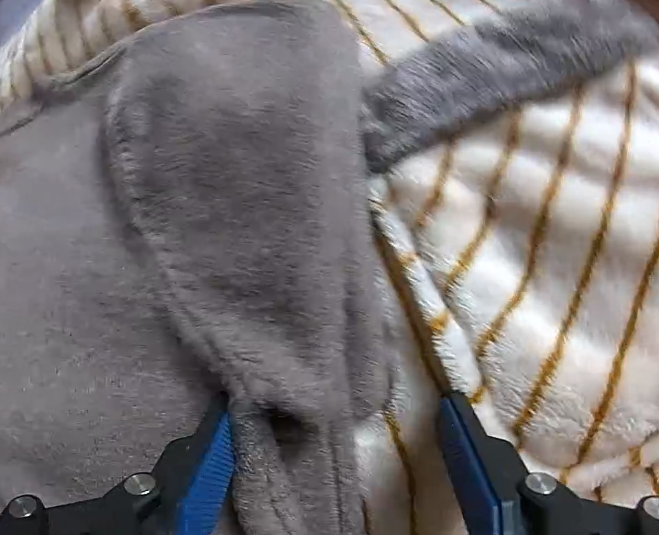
The point at (391, 343) closer than 0.2 meters to the lens? (yes/no)
yes

How far from the camera would you say the point at (575, 131) is?
~0.110 meters

Distance of the point at (184, 233) from the lens?
~0.123 meters

Checking: how far is the point at (421, 310) from my camera right now?
~0.117 meters

